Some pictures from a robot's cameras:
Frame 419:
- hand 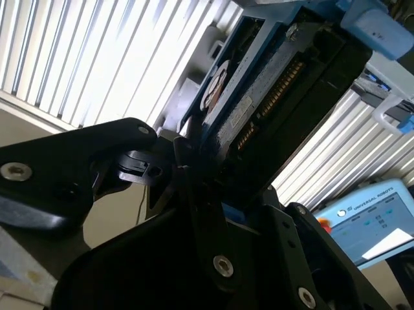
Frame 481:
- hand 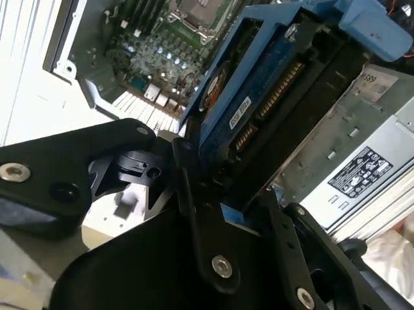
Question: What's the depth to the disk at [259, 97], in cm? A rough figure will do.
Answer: roughly 10 centimeters

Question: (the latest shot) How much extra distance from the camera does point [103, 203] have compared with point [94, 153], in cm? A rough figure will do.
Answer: roughly 48 centimeters

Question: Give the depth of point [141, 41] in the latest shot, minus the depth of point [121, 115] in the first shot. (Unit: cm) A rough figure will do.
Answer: -8 centimeters

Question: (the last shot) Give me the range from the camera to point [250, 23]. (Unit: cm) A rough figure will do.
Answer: roughly 15 centimeters

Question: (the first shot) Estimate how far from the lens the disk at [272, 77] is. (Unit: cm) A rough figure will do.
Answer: roughly 10 centimeters

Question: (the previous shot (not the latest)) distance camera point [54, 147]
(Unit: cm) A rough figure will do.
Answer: roughly 8 centimeters

